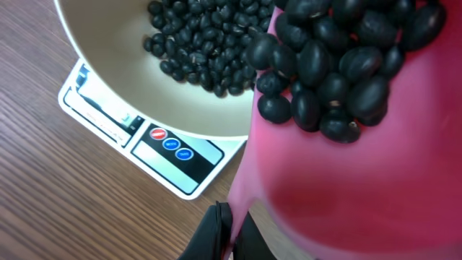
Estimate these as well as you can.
> right of the claw: the scale at (183, 159)? (Y/N)
N
> Report the horizontal and vertical correction that brings the gripper in line with the bowl at (108, 27). Give it in centimeters. No need to be exact. Write numbers in words.
left: seven centimetres, up: seven centimetres
> how far is the scale at (183, 159) in front of gripper along the direction its pointing
Give it in centimeters. No need to be exact. Write numbers in words.
eleven centimetres
> Guess how far the bowl at (108, 27) is from the lens. Give it in centimeters. No need to be exact. Write numbers in words.
fourteen centimetres
